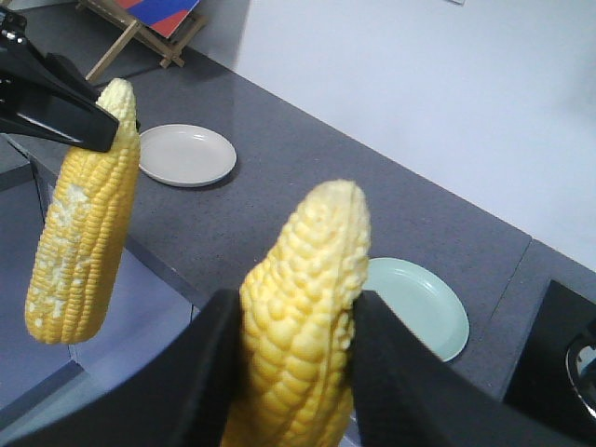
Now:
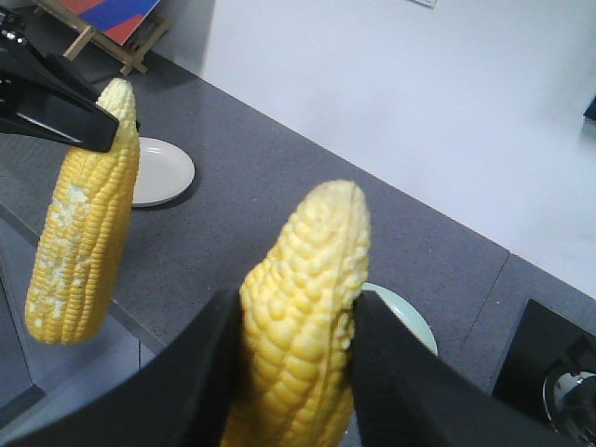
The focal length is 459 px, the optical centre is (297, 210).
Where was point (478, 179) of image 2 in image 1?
[502, 167]
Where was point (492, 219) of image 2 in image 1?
[515, 206]
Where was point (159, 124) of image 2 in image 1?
[199, 113]
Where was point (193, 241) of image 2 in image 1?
[238, 219]
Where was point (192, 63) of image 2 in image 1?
[225, 58]
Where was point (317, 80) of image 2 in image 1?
[348, 73]
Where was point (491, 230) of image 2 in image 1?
[513, 216]
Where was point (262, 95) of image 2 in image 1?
[293, 88]
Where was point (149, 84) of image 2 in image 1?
[186, 76]
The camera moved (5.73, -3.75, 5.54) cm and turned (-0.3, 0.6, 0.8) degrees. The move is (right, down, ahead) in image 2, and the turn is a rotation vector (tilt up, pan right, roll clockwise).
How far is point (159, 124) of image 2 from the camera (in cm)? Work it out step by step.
Same point in image 1: (199, 113)
Lens distortion: small
Without the rotation = (199, 113) rotated by (0.3, -0.6, -0.8) degrees = (192, 112)
Parallax in x = 192 - 159 = 33 px
Pixels from centre = 192 - 297 = -105 px
Depth = (focal length * move right - pixels from centre * move ahead) / parallax = (459 * 5.73 - (-105) * 5.54) / 33 = (2630.07 - (-581.7)) / 33 = 3211.77 / 33 = 97.3 cm
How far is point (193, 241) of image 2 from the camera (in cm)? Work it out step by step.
Same point in image 1: (238, 219)
Lens distortion: small
Without the rotation = (238, 219) rotated by (0.3, -0.6, -0.8) degrees = (233, 217)
Parallax in x = 233 - 193 = 40 px
Pixels from centre = 233 - 297 = -64 px
Depth = (focal length * move right - pixels from centre * move ahead) / parallax = (459 * 5.73 - (-64) * 5.54) / 40 = (2630.07 - (-354.56)) / 40 = 2984.63 / 40 = 74.6 cm
